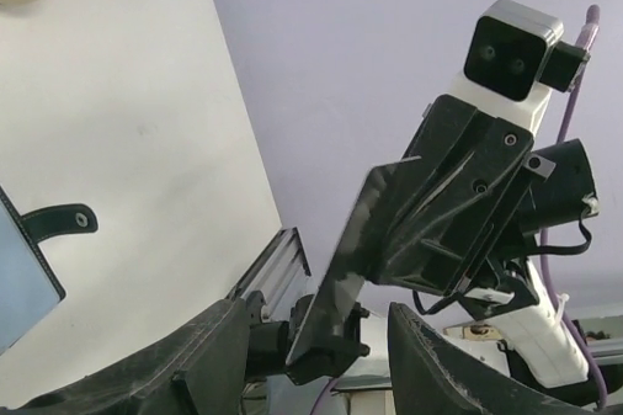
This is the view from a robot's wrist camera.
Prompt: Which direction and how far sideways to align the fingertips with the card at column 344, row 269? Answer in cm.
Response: Right by 1.0 cm.

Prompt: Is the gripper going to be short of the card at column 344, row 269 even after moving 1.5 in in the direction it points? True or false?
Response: True.

